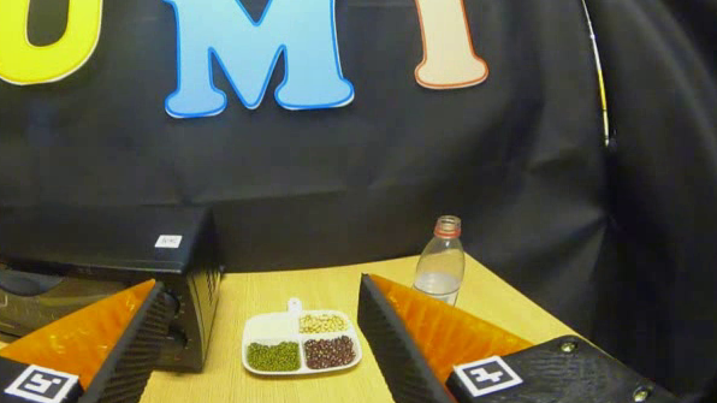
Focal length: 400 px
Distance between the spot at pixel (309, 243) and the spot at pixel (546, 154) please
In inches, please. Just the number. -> 20.9
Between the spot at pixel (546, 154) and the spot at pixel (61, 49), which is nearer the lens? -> spot at pixel (61, 49)
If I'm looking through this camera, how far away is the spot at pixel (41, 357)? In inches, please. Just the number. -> 2.9
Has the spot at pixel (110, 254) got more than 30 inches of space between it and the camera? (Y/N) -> N
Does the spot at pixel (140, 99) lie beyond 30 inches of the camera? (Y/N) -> N
